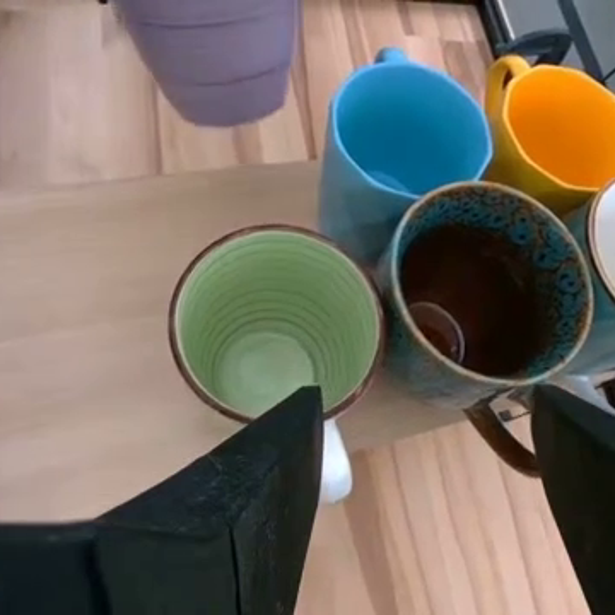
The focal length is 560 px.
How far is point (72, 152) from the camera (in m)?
0.49
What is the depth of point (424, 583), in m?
0.44
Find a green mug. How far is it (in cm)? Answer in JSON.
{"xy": [274, 325], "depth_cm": 25.8}
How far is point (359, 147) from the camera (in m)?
0.34
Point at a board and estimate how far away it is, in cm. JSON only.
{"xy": [62, 325], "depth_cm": 30.5}
